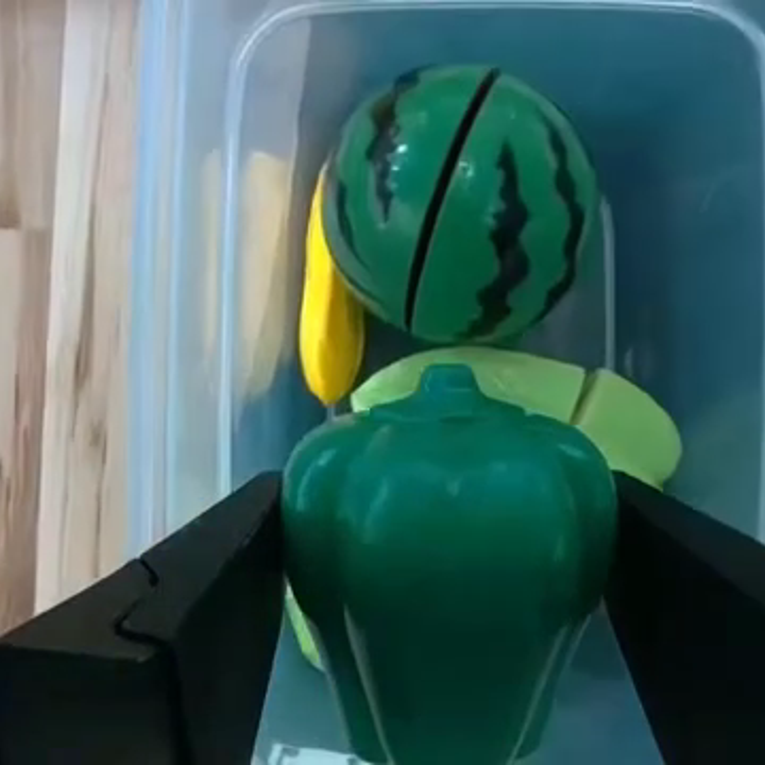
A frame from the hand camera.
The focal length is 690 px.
Give the position of the striped watermelon in the camera frame (x right, y down, z forward), in cm.
(1.3, -3.4, 13.2)
What would the coordinates of the glossy green plastic pepper be in the camera's reference frame (x right, y down, z forward), in cm?
(0.7, 1.4, 8.3)
Where would the tupperware be in the camera's coordinate system (x right, y down, z forward)? Give x, y, z in cm.
(7.3, -6.1, 14.5)
